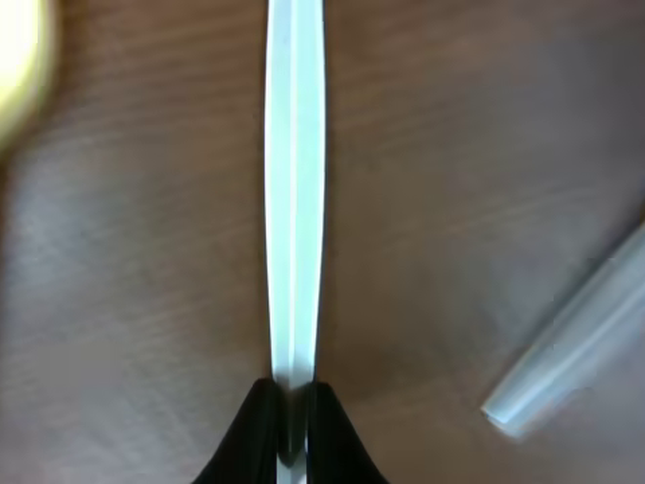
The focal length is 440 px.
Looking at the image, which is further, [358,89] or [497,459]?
[497,459]

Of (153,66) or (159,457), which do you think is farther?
(159,457)

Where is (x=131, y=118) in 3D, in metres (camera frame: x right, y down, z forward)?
(-0.038, -0.024, 0.083)

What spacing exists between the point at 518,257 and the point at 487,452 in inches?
1.92

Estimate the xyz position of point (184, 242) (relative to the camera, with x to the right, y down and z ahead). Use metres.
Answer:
(-0.029, 0.000, 0.089)

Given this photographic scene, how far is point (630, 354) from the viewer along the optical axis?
0.103 metres

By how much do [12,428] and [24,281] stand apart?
3.8cm

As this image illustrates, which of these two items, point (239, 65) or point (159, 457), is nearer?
point (239, 65)

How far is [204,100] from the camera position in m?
0.083

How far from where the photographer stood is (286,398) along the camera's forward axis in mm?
97

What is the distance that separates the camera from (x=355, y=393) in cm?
10.1

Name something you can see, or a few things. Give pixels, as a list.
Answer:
- clear stick [618, 316]

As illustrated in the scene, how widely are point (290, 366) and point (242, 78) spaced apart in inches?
2.40

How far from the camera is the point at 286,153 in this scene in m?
0.086

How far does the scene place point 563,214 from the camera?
94mm

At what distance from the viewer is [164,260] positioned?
0.090 metres

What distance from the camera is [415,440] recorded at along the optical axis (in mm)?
105

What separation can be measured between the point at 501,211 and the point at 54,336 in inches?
3.95
